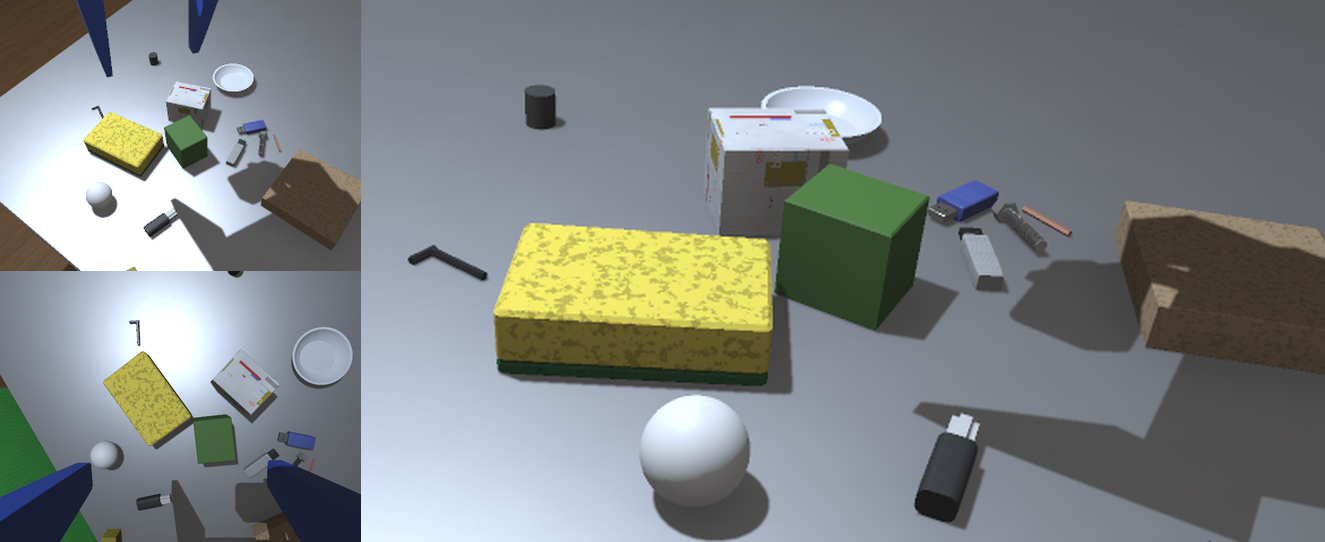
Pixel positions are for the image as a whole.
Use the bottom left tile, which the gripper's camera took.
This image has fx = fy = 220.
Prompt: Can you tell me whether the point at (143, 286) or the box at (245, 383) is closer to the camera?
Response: The box at (245, 383).

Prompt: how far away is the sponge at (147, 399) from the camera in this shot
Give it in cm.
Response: 30 cm.

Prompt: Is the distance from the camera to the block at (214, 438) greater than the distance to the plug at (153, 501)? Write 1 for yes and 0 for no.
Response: 0

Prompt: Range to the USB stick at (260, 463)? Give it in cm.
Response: 31 cm.

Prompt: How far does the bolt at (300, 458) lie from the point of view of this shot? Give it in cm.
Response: 31 cm.

